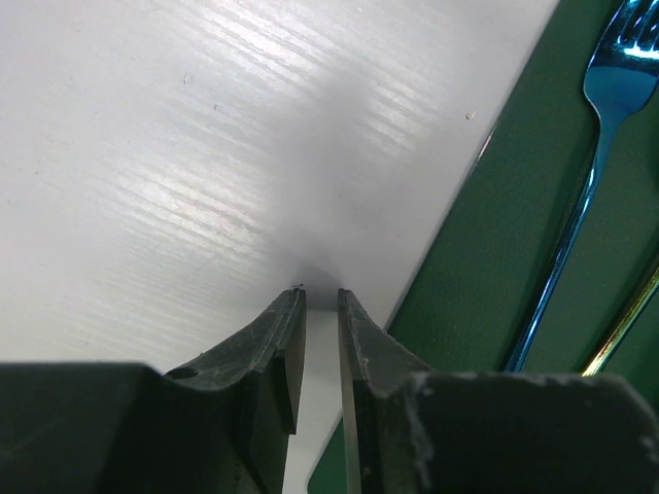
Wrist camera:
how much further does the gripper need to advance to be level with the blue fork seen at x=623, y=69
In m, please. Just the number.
0.040
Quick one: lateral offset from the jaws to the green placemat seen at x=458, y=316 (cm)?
right by 5.2
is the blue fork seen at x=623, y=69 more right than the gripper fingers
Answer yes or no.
Yes.
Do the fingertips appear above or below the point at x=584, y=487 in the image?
Above.
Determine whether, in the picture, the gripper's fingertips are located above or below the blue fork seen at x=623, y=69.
Below.
